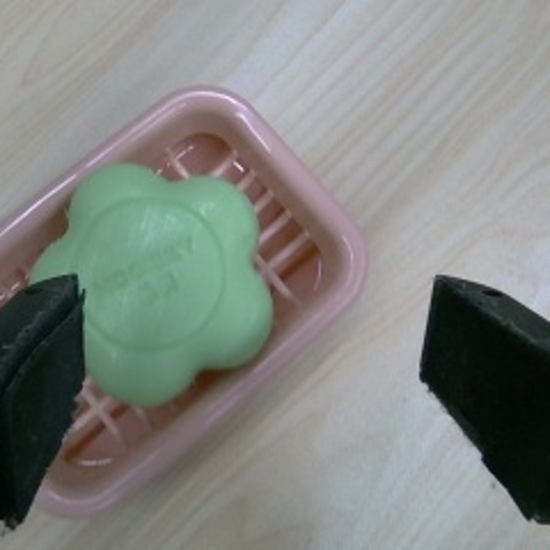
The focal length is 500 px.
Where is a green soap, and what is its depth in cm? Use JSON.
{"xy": [159, 244], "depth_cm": 12.6}
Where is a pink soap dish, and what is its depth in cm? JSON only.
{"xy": [202, 134], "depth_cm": 16.6}
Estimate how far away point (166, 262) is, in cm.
12.6
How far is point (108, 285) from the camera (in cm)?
12.5
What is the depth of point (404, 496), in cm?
16.6
